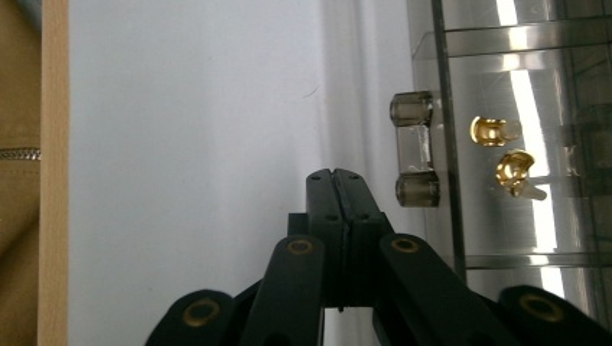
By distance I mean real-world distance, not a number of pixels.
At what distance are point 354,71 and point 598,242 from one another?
125mm

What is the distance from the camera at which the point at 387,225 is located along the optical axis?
0.081m

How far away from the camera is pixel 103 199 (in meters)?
0.139

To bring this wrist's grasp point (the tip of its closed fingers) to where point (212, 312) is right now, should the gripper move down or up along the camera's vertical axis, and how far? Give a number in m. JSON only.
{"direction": "down", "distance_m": 0.018}

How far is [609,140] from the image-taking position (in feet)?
0.397

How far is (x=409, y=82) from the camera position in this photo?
14.3 cm

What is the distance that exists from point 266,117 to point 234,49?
0.116ft

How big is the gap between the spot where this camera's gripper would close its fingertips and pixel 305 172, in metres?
0.029

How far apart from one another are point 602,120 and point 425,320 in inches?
5.16

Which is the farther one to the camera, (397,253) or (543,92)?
(543,92)

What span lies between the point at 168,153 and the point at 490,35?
15.8cm

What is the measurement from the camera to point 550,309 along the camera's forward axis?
0.176ft

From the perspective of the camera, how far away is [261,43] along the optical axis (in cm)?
14.5

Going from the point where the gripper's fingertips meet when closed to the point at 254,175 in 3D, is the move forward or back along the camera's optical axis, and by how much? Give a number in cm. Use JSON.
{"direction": "forward", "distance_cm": 2.7}

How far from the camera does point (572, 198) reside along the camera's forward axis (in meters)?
0.137

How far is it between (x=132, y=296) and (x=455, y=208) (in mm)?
134

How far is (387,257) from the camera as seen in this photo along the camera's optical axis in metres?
0.066

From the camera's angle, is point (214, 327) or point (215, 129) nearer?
point (214, 327)

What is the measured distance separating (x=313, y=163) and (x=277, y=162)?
0.016 metres

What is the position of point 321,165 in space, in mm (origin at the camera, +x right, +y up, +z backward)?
(7, 3, -140)

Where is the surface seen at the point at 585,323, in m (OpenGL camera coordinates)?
(0.045, -0.024, -0.050)

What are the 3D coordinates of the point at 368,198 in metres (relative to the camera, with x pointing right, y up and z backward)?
(0.018, -0.007, -0.087)

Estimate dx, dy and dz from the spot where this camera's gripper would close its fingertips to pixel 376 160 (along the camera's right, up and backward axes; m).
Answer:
(0.023, 0.012, -0.027)

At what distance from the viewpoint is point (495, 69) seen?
0.469 feet
